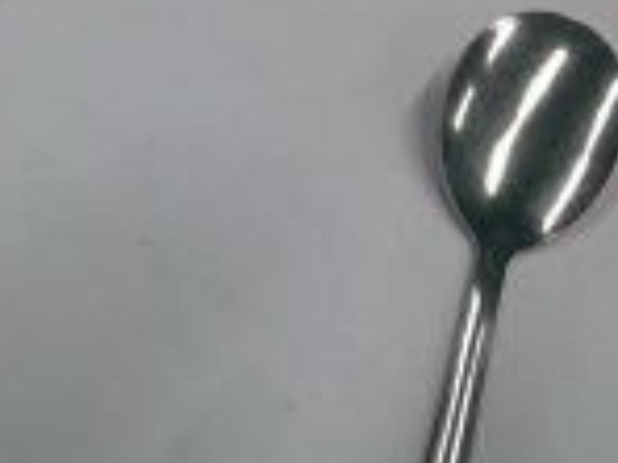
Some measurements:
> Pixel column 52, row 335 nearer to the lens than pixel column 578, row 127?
Yes.
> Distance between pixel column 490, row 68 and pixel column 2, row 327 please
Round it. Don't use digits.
Eleven centimetres.
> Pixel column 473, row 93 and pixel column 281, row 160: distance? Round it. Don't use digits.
Four centimetres.
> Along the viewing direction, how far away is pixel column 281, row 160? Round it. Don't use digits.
Eighteen centimetres.
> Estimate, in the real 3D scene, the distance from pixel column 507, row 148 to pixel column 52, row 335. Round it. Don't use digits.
Nine centimetres.
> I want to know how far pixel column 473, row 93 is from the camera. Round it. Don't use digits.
Nineteen centimetres.
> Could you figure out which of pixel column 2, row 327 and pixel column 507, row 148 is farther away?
Pixel column 507, row 148.
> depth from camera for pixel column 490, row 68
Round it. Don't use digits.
Nineteen centimetres.
